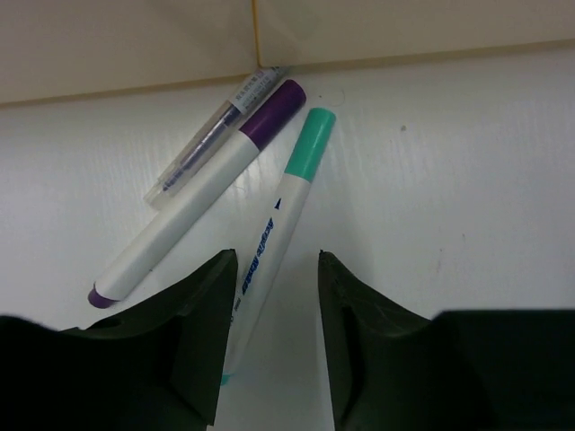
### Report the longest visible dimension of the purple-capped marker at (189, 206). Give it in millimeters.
In the real world, the longest dimension of the purple-capped marker at (189, 206) is about 124 millimeters.

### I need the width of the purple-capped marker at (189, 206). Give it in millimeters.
The width across the purple-capped marker at (189, 206) works out to 13 millimeters.

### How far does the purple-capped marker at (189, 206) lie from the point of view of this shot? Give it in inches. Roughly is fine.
The estimated depth of the purple-capped marker at (189, 206) from the camera is 6 inches.

